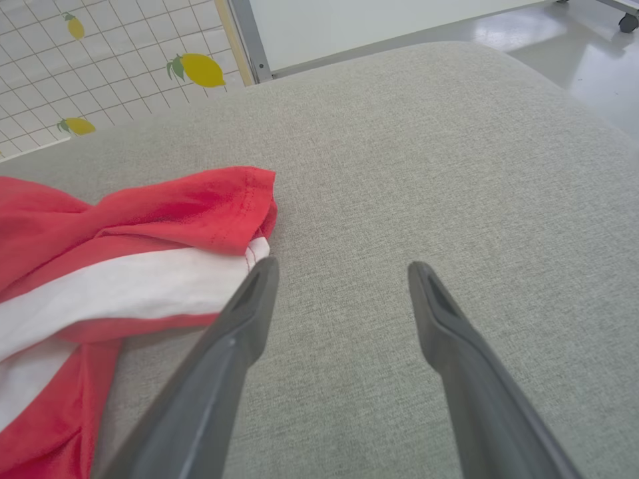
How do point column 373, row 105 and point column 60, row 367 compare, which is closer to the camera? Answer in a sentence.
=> Point column 60, row 367 is the nearer one.
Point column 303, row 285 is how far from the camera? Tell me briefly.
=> Maybe 189 mm.
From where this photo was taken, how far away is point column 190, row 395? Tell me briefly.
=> Maybe 63 mm.
